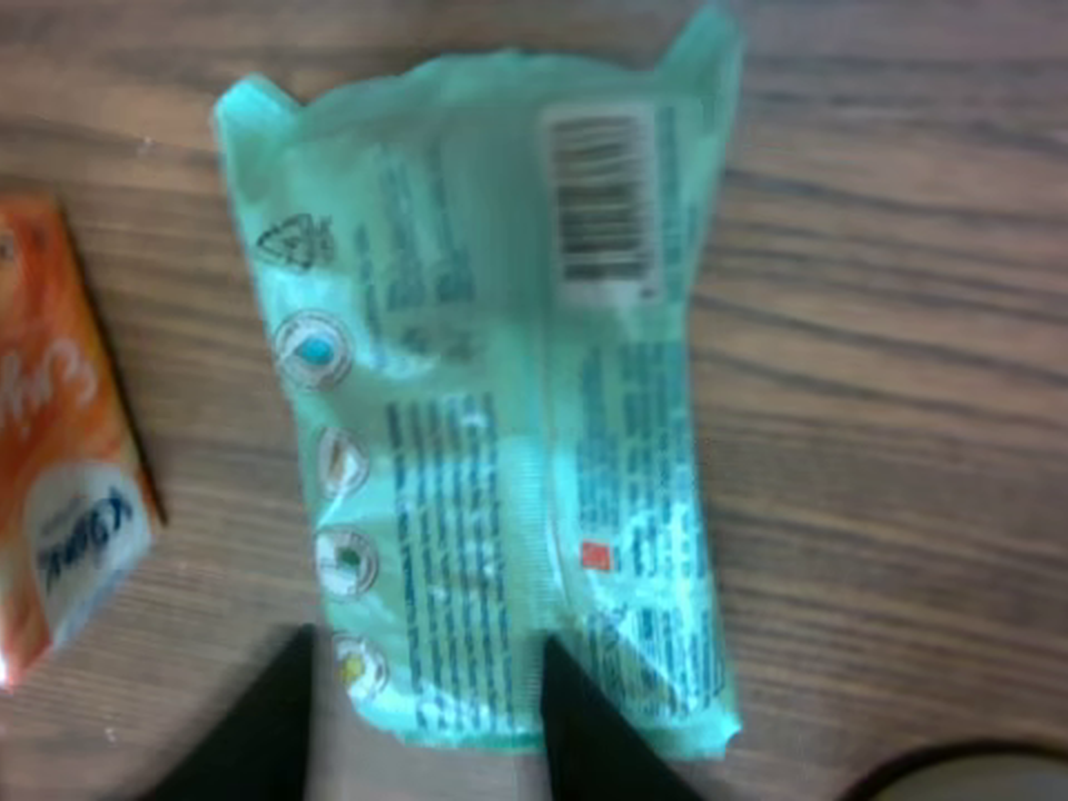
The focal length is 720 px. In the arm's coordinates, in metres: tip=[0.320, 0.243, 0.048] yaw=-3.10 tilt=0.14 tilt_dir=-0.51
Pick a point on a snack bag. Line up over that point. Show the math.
Snack bag: pixel (472, 203)
Where the gripper would land: (453, 552)
Gap right in the picture ≈ 0.002 m
Gap up in the picture ≈ 0.056 m
Picture right, in the arm's axes = (cos(yaw), sin(yaw)) = (cos(-3.10), sin(-3.10)) = (-0.999, -0.042)
Picture up, in the arm's axes = (-sin(yaw), cos(yaw)) = (0.042, -0.999)
Move = gap right × picture right + gap up × picture up = 0.002 × (-0.999, -0.042) + 0.056 × (0.042, -0.999) = (0.000, -0.056) m
Goal = tip + move = (0.320, 0.243) + (0.000, -0.056) = (0.320, 0.187) m
Length of the move = √(0.000² + (-0.056)²) = 0.056 m
Lined up before moving (within 0.02 m)? 0.056 ≥ 0.02, so no
